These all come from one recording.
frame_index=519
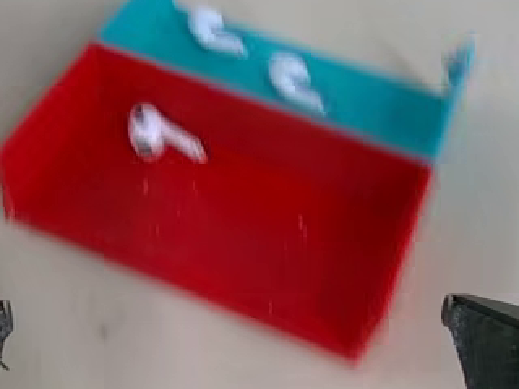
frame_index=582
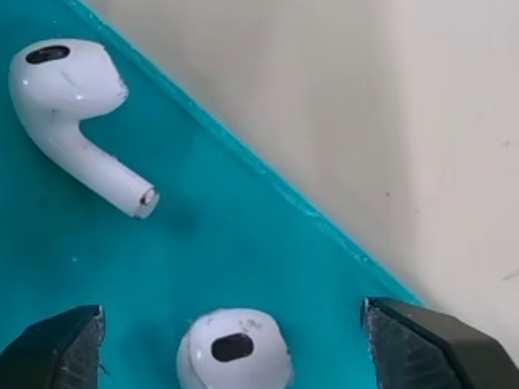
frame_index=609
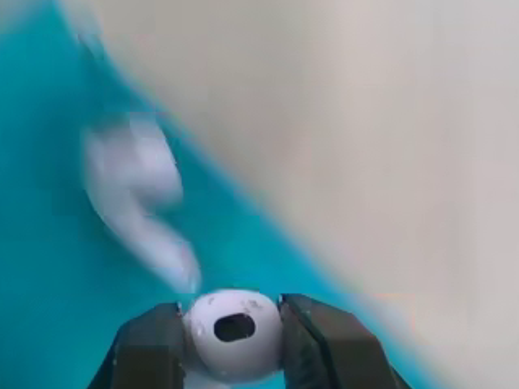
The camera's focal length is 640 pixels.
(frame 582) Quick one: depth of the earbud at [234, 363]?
4.0 inches.
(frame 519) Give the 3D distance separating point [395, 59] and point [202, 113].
Estimated: 4.8 inches.
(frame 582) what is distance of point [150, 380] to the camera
That's 4.5 inches.
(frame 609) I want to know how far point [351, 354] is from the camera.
The depth is 2.9 inches.
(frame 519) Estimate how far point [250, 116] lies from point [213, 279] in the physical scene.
About 2.8 inches, straight-line.
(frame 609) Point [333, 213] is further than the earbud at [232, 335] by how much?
2.2 inches farther.
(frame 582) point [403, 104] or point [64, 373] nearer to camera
I'd say point [64, 373].
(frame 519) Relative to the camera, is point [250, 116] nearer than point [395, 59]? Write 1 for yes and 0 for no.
1
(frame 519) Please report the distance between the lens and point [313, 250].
About 10.6 inches.
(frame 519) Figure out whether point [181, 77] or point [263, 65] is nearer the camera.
Point [181, 77], by the look of it.
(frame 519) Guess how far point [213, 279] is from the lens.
It's 10.1 inches away.
